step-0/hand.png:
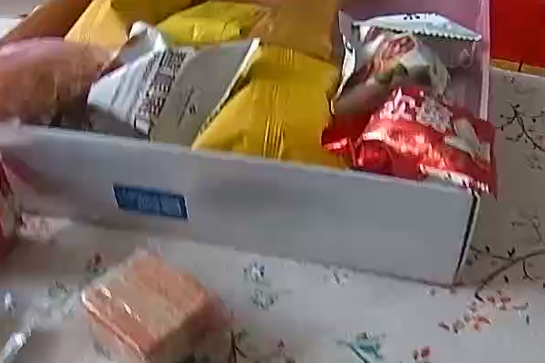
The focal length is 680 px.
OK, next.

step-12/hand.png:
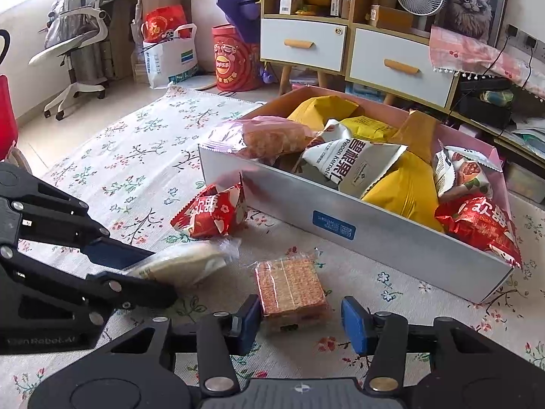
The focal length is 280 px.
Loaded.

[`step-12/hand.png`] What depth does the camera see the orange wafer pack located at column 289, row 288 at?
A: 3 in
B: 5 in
B: 5 in
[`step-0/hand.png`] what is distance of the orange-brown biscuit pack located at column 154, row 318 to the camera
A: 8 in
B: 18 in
A: 8 in
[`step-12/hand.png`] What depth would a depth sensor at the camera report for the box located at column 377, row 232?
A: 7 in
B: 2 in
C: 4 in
A: 7 in
